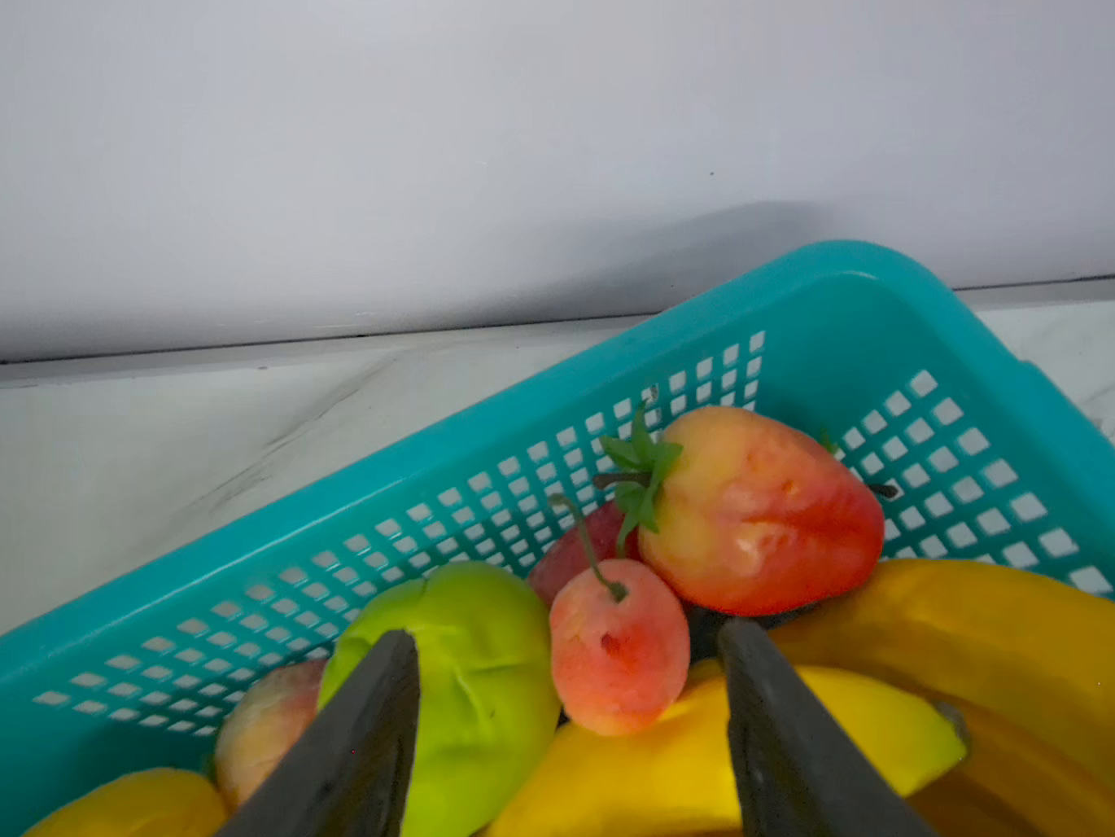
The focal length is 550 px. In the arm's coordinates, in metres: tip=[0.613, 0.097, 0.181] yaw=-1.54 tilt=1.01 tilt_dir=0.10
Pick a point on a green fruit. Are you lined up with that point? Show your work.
Green fruit: pixel (472, 615)
Spot straight below the gripper: (586, 668)
Gap right in the picture ≈ -0.034 m
Gap up in the picture ≈ 0.013 m
Picture right, in the arm's axes = (cos(yaw), sin(yaw)) = (cos(-1.54), sin(-1.54)) = (0.031, -1.000)
Picture up, in the arm's axes = (-sin(yaw), cos(yaw)) = (1.000, 0.031)
Move = gap right × picture right + gap up × picture up = -0.034 × (0.031, -1.000) + 0.013 × (1.000, 0.031) = (0.012, 0.034) m
New position = tip + move = (0.613, 0.097) + (0.012, 0.034) = (0.625, 0.131) m
Distance to move = √(0.012² + 0.034²) = 0.036 m
Lined up (within 0.02 m)? 0.036 ≥ 0.02, so no
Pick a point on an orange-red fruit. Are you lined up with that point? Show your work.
Orange-red fruit: pixel (618, 646)
Spot straight below the gripper: (586, 668)
Gap right in the picture ≈ 0.010 m
Gap up in the picture ≈ 0.004 m
Picture right, in the arm's axes = (cos(yaw), sin(yaw)) = (cos(-1.54), sin(-1.54)) = (0.031, -1.000)
Picture up, in the arm's axes = (-sin(yaw), cos(yaw)) = (1.000, 0.031)
Move = gap right × picture right + gap up × picture up = 0.010 × (0.031, -1.000) + 0.004 × (1.000, 0.031) = (0.004, -0.010) m
New position = tip + move = (0.613, 0.097) + (0.004, -0.010) = (0.617, 0.087) m
Distance to move = √(0.004² + (-0.010)²) = 0.011 m
Lined up (within 0.02 m)? 0.011 < 0.02, so yes
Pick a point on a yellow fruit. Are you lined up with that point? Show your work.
Yellow fruit: pixel (163, 806)
Spot straight below the gripper: (586, 668)
Gap right in the picture ≈ -0.121 m
Gap up in the picture ≈ -0.030 m
Picture right, in the arm's axes = (cos(yaw), sin(yaw)) = (cos(-1.54), sin(-1.54)) = (0.031, -1.000)
Picture up, in the arm's axes = (-sin(yaw), cos(yaw)) = (1.000, 0.031)
Move = gap right × picture right + gap up × picture up = -0.121 × (0.031, -1.000) + (-0.030) × (1.000, 0.031) = (-0.034, 0.120) m
New position = tip + move = (0.613, 0.097) + (-0.034, 0.120) = (0.579, 0.217) m
Distance to move = √((-0.034)² + 0.120²) = 0.125 m
Lined up (within 0.02 m)? 0.125 ≥ 0.02, so no
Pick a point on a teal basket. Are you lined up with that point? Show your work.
Teal basket: pixel (836, 341)
Spot straight below the gripper: (586, 668)
Gap right in the picture ≈ 0.091 m
Gap up in the picture ≈ 0.091 m
Picture right, in the arm's axes = (cos(yaw), sin(yaw)) = (cos(-1.54), sin(-1.54)) = (0.031, -1.000)
Picture up, in the arm's axes = (-sin(yaw), cos(yaw)) = (1.000, 0.031)
Move = gap right × picture right + gap up × picture up = 0.091 × (0.031, -1.000) + 0.091 × (1.000, 0.031) = (0.094, -0.088) m
New position = tip + move = (0.613, 0.097) + (0.094, -0.088) = (0.707, 0.009) m
Distance to move = √(0.094² + (-0.088)²) = 0.129 m
Lined up (within 0.02 m)? 0.129 ≥ 0.02, so no
